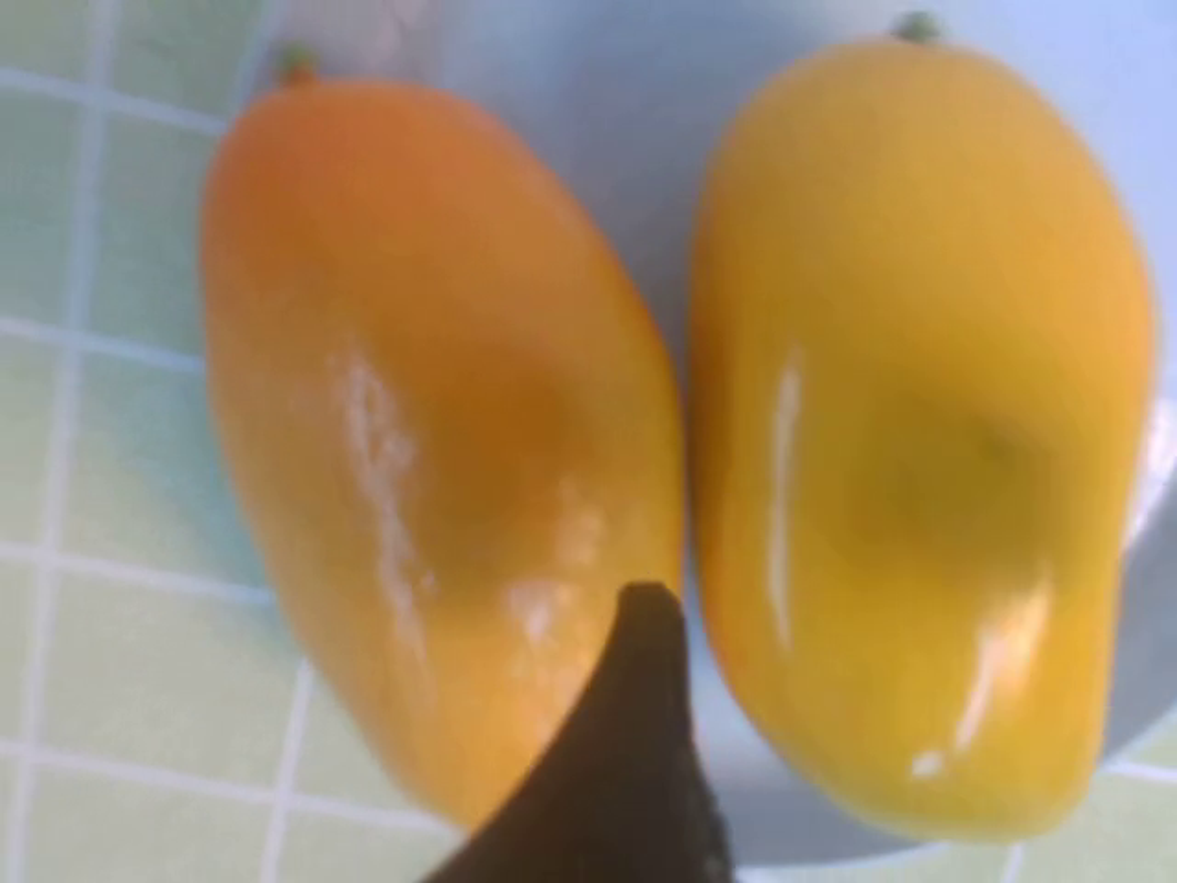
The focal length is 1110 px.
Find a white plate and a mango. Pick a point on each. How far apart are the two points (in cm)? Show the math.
White plate: pixel (622, 91), depth: about 19.5 cm
Mango: pixel (444, 394), depth: about 14.9 cm
Gap across the image: about 6.1 cm
Depth gap = 19.5 - 14.9 = 4.6 cm
Distance = sqrt(gap across the image^2 + depth gap^2) = sqrt(6.1^2 + 4.6^2) = 7.6 cm
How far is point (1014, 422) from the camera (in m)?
0.148
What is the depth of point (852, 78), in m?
0.157
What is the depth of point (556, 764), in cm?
8.0
